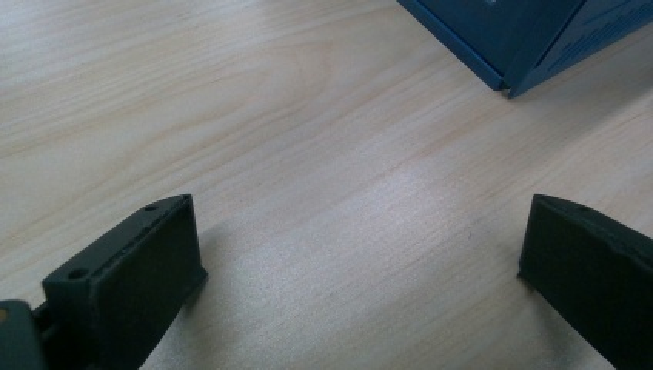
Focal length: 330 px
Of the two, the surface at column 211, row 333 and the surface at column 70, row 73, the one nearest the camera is the surface at column 211, row 333.
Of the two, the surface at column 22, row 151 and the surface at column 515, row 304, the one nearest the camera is the surface at column 515, row 304.
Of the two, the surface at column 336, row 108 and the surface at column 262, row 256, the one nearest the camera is the surface at column 262, row 256.
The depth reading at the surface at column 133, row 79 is 0.13m.
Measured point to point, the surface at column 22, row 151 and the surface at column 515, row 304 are 0.16m apart.
